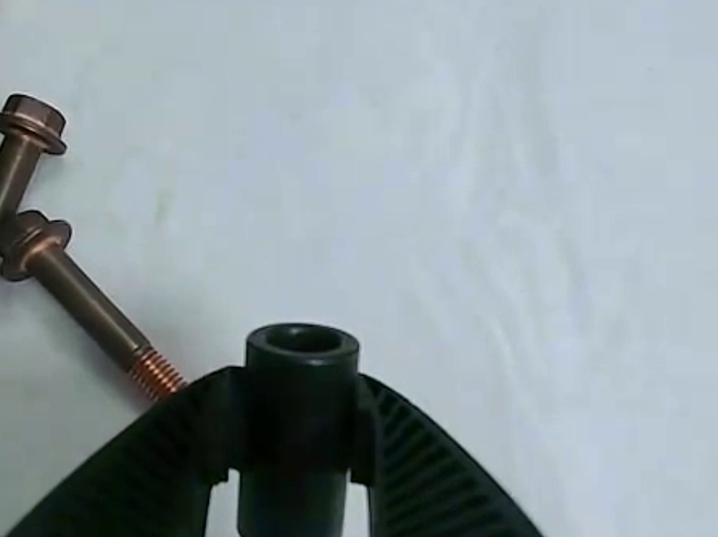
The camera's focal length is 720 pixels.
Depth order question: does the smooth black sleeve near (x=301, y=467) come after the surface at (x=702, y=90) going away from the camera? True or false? False
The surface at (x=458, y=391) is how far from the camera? 18.5cm
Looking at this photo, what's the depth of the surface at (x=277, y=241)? 19.4cm
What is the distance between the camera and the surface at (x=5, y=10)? 21.1cm
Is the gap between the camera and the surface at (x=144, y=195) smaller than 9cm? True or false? False
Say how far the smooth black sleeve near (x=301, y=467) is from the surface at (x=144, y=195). 10.2cm
